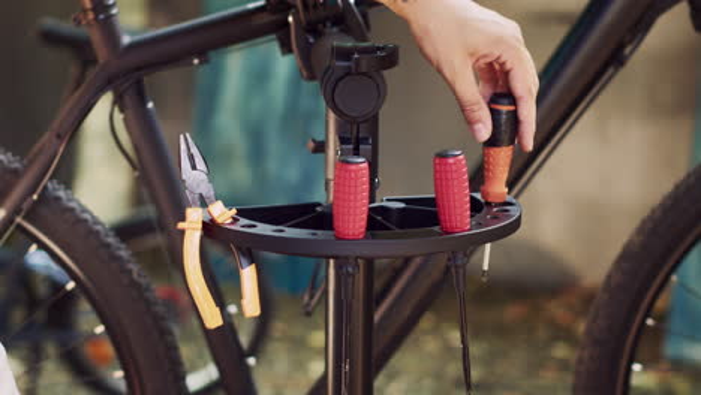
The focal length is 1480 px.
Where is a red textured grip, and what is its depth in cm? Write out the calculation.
Position in the image: (451, 192)
Endpoints: (448, 151), (456, 232)
Size in the image = √((456 − 448)² + (232 − 151)²) = 81 px
Physical size ≈ 7.5 cm
Distance = focal length × physical size ÷ size in the image = 1480 × 7.5 ÷ 81 = 137.0 cm
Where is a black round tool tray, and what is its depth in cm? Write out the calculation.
Position in the image: (381, 235)
Endpoints: (207, 232), (519, 223)
Size in the image = √((519 − 207)² + (232 − 223)²) = 312 px
Physical size ≈ 29.2 cm
Distance = focal length × physical size ÷ size in the image = 1480 × 29.2 ÷ 312 = 138.5 cm
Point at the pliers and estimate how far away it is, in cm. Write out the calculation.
Position in the image: (195, 235)
Endpoints: (183, 135), (222, 323)
Size in the image = √((222 − 183)² + (323 − 135)²) = 192 px
Physical size ≈ 18.6 cm
Distance = focal length × physical size ÷ size in the image = 1480 × 18.6 ÷ 192 = 143.4 cm
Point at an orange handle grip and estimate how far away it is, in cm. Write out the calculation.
Position in the image: (196, 270)
Endpoints: (186, 210), (208, 328)
Size in the image = √((208 − 186)² + (328 − 210)²) = 120 px
Physical size ≈ 11.6 cm
Distance = focal length × physical size ÷ size in the image = 1480 × 11.6 ÷ 120 = 143.1 cm
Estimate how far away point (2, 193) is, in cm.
187.9
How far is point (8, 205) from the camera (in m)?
1.88
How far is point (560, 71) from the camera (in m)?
1.91
